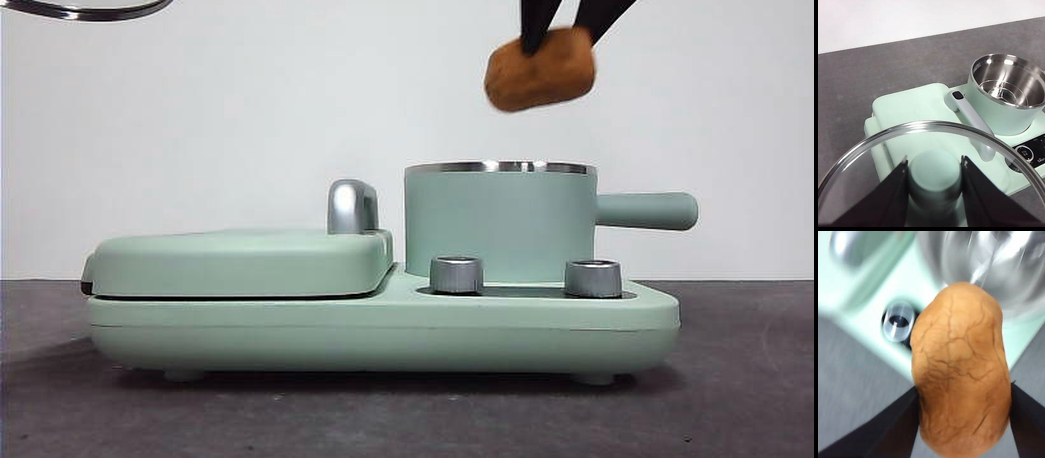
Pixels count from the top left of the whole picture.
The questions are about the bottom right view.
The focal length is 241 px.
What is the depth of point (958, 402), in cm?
10.4
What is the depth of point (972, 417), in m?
0.102
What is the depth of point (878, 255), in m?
0.256
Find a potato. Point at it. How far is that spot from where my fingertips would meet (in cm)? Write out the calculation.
Where the fingertips would meet: at (965, 392), depth ~ 12.3 cm
Potato: at (962, 367), depth ~ 10.6 cm
Ahead = object depth - fingertip depth = 10.6 - 12.3 = -1.7 cm
Right of the fingertips ~ -0.1 cm
Down from the fingertips ~ -1.5 cm
Total distance = sqrt(ahead**2 + right**2 + down**2) = sqrt((-1.7)**2 + (-0.1)**2 + (-1.5)**2) = 2.3 cm
